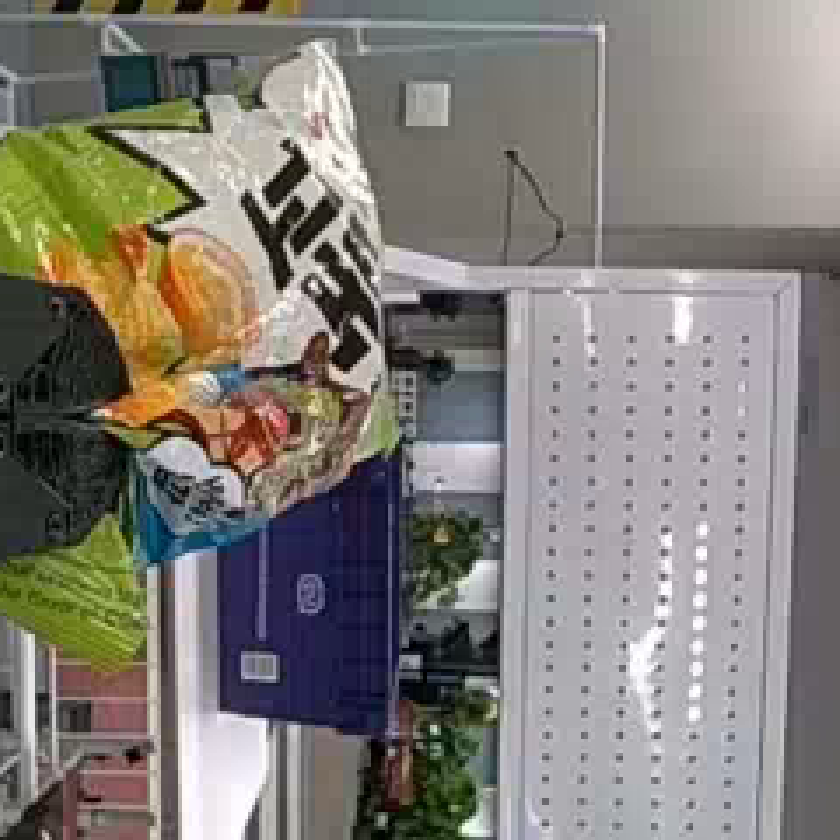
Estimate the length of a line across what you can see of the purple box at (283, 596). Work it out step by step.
True size ≈ 32.8 cm
Endpoints: (222, 596), (397, 596)
Size in pixels = 397 - 222 = 175 px
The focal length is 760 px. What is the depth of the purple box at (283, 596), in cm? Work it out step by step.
Distance from the camera = focal length × true size / size in pixels = 760 × 32.8 / 175 = 142.4 cm
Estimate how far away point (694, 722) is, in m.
0.52
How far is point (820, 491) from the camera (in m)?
2.87
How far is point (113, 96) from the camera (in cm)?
161.2
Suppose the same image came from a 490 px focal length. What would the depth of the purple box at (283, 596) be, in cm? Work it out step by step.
Distance from the camera = focal length × true size / size in pixels = 490 × 32.8 / 175 = 91.8 cm
